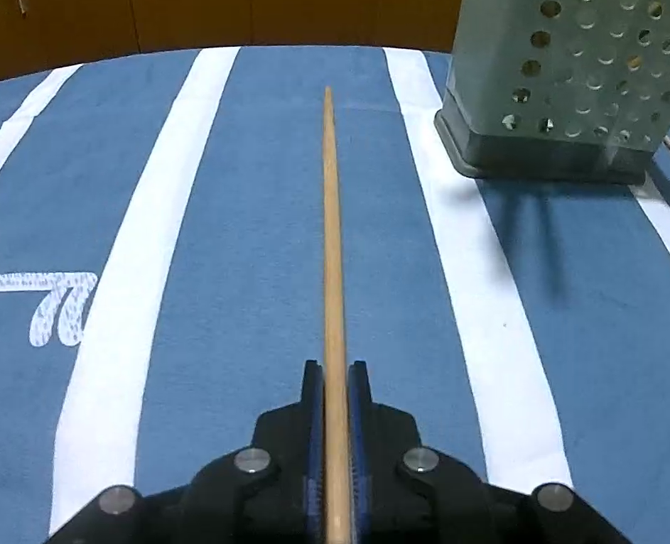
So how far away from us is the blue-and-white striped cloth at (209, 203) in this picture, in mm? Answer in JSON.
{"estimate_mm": 181}
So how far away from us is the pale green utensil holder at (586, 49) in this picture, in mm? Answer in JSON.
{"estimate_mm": 145}
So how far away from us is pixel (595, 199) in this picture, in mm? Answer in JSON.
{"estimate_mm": 199}
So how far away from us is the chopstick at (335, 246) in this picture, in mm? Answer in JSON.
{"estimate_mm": 155}
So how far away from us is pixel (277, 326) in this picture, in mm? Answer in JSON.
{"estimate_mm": 145}
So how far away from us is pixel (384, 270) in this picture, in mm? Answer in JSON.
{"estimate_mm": 162}
